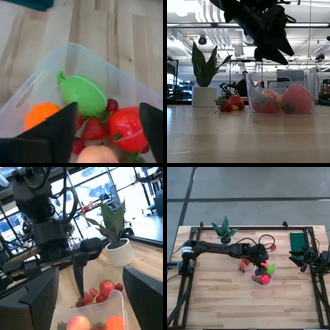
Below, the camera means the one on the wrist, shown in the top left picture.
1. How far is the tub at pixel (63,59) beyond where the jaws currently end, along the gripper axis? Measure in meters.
approx. 0.159m
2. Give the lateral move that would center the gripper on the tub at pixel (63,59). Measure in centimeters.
6.8cm left
